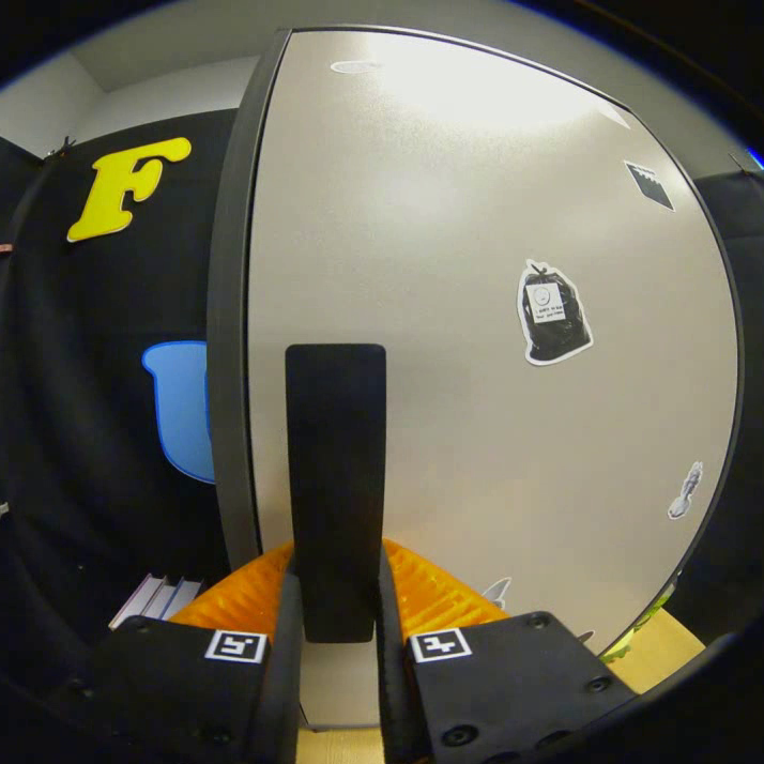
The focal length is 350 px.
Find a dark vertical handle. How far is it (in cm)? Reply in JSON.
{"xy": [336, 372], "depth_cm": 9.7}
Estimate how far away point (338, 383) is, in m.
0.097
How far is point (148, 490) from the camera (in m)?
0.597
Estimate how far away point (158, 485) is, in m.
0.600
